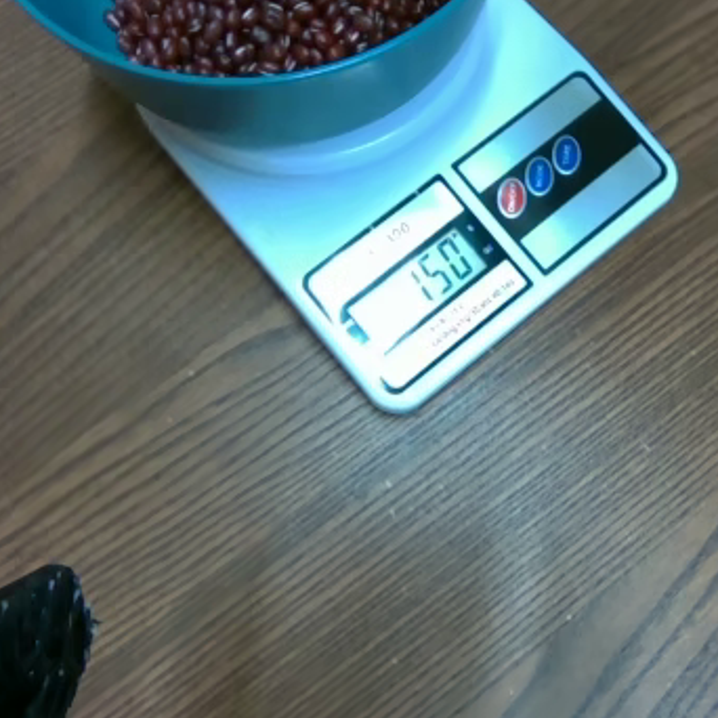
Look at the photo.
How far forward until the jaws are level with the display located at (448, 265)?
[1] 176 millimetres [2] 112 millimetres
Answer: [1]
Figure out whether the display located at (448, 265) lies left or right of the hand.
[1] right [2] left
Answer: [1]
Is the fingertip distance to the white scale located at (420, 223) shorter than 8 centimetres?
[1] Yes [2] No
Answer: [2]
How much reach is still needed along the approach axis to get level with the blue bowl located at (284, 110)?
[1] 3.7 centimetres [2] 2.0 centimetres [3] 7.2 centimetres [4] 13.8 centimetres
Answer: [4]
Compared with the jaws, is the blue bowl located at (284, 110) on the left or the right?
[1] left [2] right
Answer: [1]
